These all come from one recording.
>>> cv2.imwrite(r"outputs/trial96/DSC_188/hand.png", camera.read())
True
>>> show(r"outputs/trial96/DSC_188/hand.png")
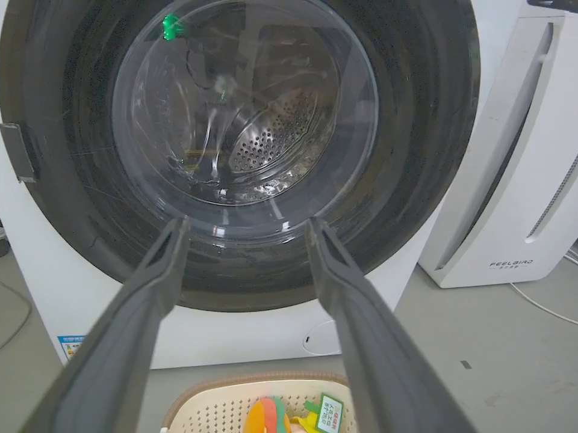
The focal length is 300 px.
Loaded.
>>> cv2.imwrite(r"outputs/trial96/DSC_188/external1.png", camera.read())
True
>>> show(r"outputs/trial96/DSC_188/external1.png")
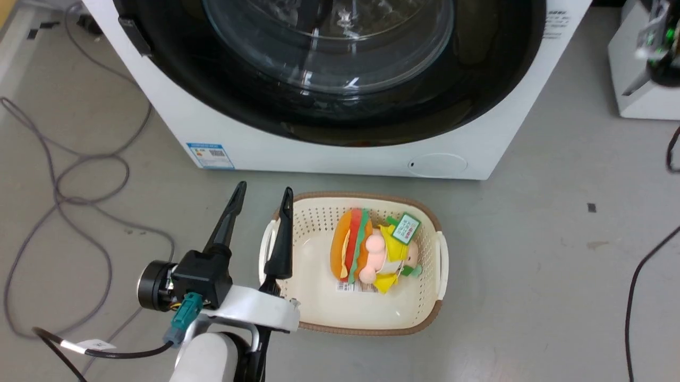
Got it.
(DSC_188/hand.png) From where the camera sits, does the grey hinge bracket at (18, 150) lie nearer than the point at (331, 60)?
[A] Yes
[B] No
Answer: [A] Yes
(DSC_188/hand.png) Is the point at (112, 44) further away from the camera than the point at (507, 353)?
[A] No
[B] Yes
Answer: [A] No
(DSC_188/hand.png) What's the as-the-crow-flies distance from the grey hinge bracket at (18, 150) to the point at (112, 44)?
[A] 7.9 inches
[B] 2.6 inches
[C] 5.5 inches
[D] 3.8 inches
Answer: [C] 5.5 inches
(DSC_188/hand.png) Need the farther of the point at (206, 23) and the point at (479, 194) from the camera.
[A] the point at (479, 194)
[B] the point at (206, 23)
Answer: [A] the point at (479, 194)
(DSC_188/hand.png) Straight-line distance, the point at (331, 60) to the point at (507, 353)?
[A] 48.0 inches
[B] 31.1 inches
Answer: [B] 31.1 inches
